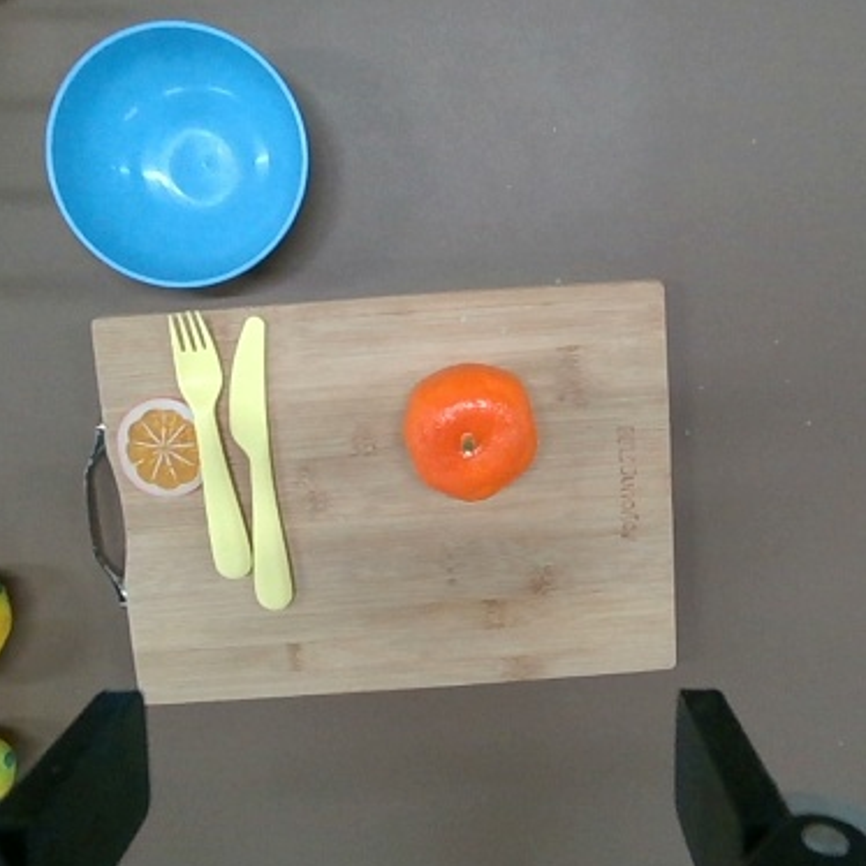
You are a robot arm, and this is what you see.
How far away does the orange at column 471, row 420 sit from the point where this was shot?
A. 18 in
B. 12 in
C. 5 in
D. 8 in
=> A.
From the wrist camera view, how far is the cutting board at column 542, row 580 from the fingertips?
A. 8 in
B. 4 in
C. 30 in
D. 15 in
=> D.
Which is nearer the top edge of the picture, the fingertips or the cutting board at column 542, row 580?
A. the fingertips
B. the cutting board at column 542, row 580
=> B.
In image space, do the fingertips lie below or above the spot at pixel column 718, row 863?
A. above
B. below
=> A.
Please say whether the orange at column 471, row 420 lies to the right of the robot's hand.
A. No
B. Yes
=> B.
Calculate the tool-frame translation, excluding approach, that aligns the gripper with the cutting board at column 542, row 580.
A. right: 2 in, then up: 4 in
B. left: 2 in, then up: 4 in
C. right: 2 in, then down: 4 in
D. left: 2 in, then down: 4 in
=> C.
